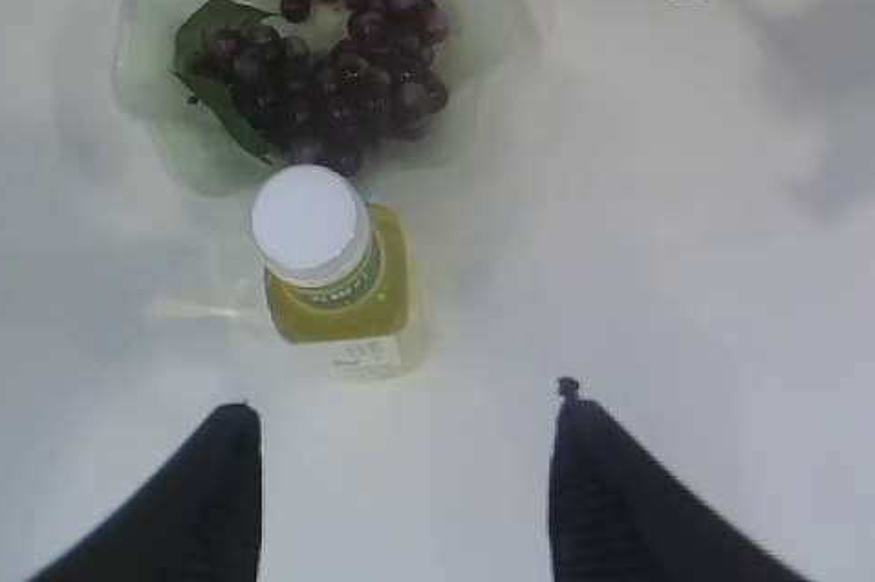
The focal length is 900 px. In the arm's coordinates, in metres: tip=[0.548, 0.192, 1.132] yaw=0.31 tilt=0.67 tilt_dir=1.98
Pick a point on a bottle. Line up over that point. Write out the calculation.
Bottle: at (339, 295)
Going straight down, the gripper lands at: (450, 501)
Offset right in the image ≈ -0.037 m
Offset up in the image ≈ 0.071 m
Image right, in the arm's axes = (cos(yaw), sin(yaw)) = (cos(0.31), sin(0.31)) = (0.952, 0.305)
Image up, in the arm's axes = (-sin(yaw), cos(yaw)) = (-0.305, 0.952)
Move = offset right * image right + offset up * image up = -0.037 * (0.952, 0.305) + 0.071 * (-0.305, 0.952) = (-0.057, 0.056) m
Goal = tip + move = (0.548, 0.192) + (-0.057, 0.056) = (0.491, 0.248) m
Distance to move = sqrt((-0.057)^2 + 0.056^2) = 0.080 m
Already lined up (within 0.02 m)? 0.080 >= 0.02, so no
